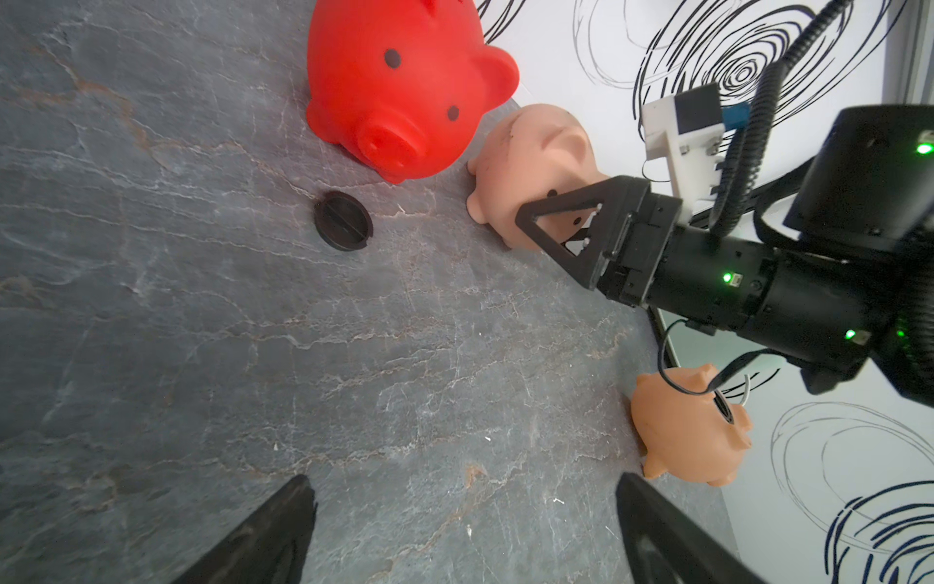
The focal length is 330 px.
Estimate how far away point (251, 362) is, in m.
0.15
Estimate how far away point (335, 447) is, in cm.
15.9
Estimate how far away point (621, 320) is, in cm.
49.0
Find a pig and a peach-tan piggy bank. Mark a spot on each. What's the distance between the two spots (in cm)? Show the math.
Pig: at (406, 78), depth: about 15.6 cm
Peach-tan piggy bank: at (533, 159), depth: about 24.6 cm
Difference in the image plane: about 8.0 cm
Depth difference = 24.6 - 15.6 = 9.0 cm
Distance = sqrt(difference in the image plane^2 + depth difference^2) = sqrt(8.0^2 + 9.0^2) = 12.0 cm
